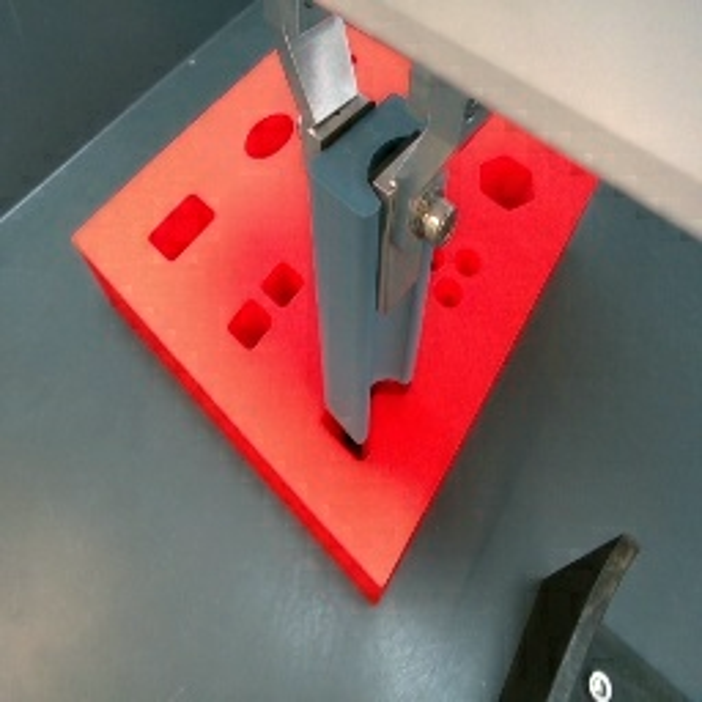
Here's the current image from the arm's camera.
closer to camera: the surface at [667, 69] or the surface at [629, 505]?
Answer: The surface at [667, 69].
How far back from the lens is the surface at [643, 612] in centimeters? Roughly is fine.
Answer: 21 cm.
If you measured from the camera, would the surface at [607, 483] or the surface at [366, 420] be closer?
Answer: The surface at [366, 420].
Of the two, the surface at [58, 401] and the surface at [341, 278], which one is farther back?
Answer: The surface at [58, 401].
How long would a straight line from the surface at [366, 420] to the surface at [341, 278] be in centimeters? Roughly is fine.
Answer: 6 cm.
